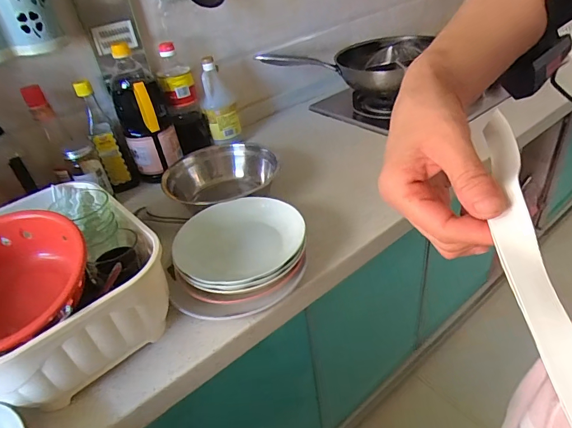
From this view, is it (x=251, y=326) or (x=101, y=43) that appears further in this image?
(x=101, y=43)

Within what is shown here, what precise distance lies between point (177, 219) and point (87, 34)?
404 mm

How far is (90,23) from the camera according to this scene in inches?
31.56

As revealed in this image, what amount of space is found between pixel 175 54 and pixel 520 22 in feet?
2.310

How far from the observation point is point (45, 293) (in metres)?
0.494

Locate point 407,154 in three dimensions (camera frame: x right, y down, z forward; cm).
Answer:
(7.4, -3.6, 24.1)

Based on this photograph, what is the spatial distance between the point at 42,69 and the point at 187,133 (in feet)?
0.979

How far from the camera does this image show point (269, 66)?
3.412 ft

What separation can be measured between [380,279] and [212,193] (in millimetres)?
628

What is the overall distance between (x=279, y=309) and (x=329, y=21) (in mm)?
899

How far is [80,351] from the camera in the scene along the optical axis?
44.7 cm

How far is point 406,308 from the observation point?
1.225 metres

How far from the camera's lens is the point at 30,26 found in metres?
0.663

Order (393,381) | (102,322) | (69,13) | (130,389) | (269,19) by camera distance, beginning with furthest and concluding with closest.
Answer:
(393,381) → (269,19) → (69,13) → (130,389) → (102,322)

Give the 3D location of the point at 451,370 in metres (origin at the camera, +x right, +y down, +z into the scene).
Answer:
(0.521, 0.491, 1.240)

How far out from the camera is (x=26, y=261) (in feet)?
1.686

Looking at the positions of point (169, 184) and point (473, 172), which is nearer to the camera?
point (473, 172)

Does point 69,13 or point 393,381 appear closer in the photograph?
point 69,13

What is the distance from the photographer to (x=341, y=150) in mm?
934

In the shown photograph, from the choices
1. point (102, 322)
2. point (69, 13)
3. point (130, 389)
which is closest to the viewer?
point (102, 322)

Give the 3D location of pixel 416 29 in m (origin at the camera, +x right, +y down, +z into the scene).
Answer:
(0.458, -0.649, 1.389)

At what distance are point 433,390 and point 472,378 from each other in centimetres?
14.9

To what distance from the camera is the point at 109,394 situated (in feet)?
1.628
